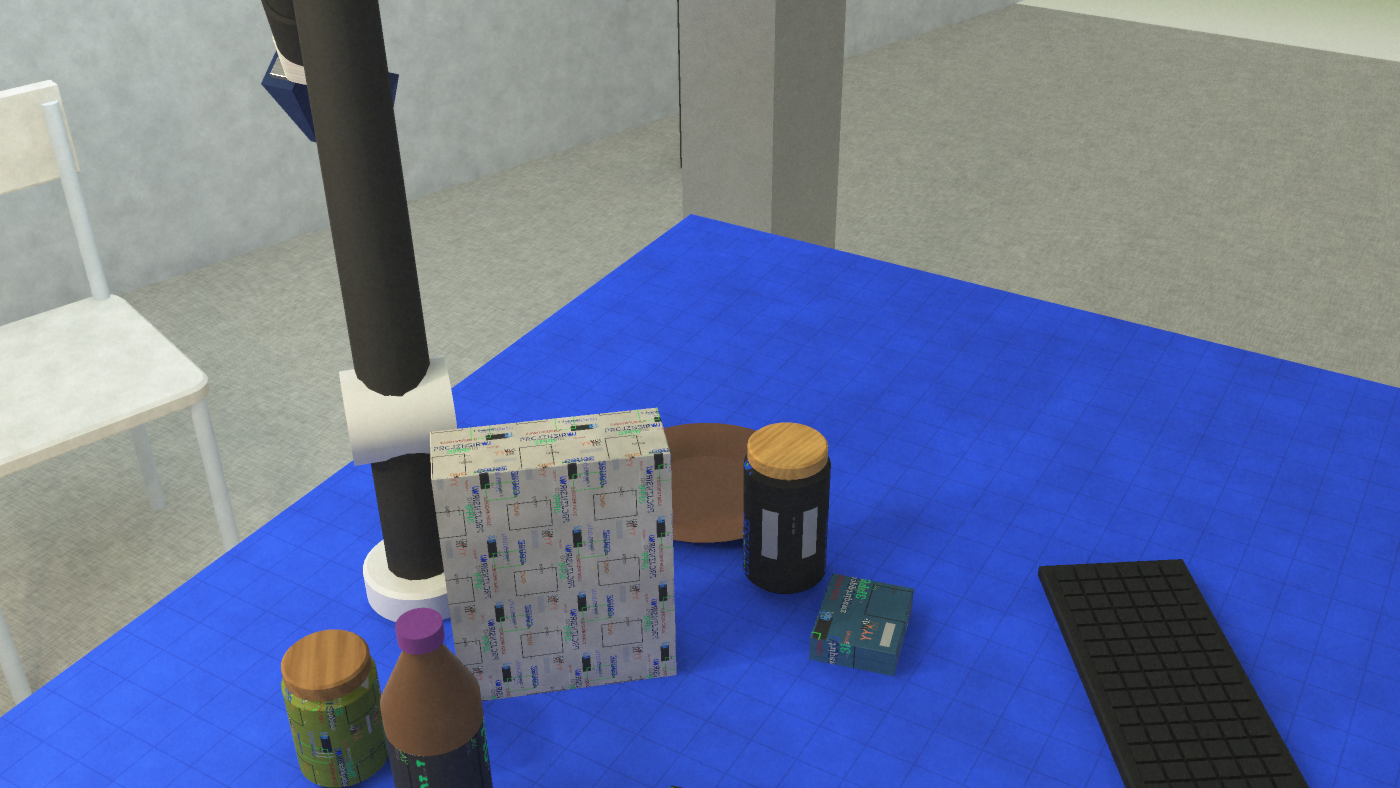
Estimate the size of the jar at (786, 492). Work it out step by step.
True span: about 15.0 cm
Endpoints: (784, 593), (788, 423)
Apparent span = sqrt((788 - 784)^2 + (593 - 423)^2) = 170 px
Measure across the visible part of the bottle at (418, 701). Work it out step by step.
True span: about 6.5 cm
Endpoints: (380, 707), (480, 694)
Apparent span = sqrt((480 - 380)^2 + (707 - 694)^2) = 101 px
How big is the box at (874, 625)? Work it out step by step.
True span: about 7.2 cm
Endpoints: (818, 615), (905, 632)
Apparent span = sqrt((905 - 818)^2 + (632 - 615)^2) = 89 px
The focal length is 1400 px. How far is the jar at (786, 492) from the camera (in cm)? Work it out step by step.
Depth = focal length * true span / apparent span = 1400 * 15.0 / 170 = 123.5 cm
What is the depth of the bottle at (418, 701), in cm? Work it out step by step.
Depth = focal length * true span / apparent span = 1400 * 6.5 / 101 = 90.1 cm
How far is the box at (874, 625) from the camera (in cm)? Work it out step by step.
Depth = focal length * true span / apparent span = 1400 * 7.2 / 89 = 113.3 cm
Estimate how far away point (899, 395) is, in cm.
150.8
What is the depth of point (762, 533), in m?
1.20
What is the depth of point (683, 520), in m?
1.32
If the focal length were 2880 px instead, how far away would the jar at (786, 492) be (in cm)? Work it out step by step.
Depth = focal length * true span / apparent span = 2880 * 15.0 / 170 = 254.1 cm
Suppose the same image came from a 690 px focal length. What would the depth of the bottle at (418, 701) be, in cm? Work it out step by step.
Depth = focal length * true span / apparent span = 690 * 6.5 / 101 = 44.4 cm
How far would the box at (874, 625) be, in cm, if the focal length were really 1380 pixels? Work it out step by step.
Depth = focal length * true span / apparent span = 1380 * 7.2 / 89 = 111.6 cm
